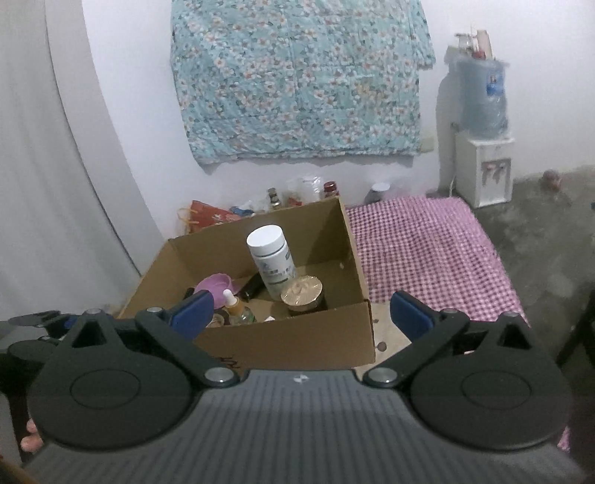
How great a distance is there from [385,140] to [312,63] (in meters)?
0.518

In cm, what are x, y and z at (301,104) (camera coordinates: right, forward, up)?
(-1.7, 126.0, 61.6)

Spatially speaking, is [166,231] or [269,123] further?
[269,123]

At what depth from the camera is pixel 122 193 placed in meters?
0.971

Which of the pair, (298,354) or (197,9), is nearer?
(298,354)

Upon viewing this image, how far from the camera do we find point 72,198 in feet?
2.911

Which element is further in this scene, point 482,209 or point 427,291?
point 482,209

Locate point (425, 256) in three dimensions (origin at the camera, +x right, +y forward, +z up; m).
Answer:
(0.184, 0.397, -0.038)

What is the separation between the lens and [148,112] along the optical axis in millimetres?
1031

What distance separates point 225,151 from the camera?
141.8 cm

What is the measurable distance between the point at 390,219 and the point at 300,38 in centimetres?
107.3

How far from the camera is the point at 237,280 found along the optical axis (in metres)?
0.472

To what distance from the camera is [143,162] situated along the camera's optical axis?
99.4cm

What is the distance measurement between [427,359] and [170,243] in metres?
0.464

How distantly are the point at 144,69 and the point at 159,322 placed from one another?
1.378 m

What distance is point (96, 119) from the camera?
0.804m

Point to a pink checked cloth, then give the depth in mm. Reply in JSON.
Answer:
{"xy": [427, 245], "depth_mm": 413}

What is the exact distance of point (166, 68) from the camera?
3.730 feet
